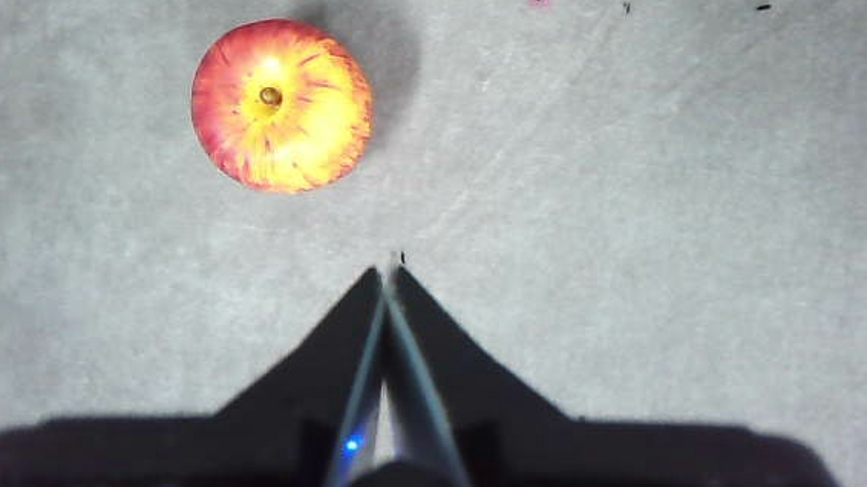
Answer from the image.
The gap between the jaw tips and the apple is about 16.0 cm.
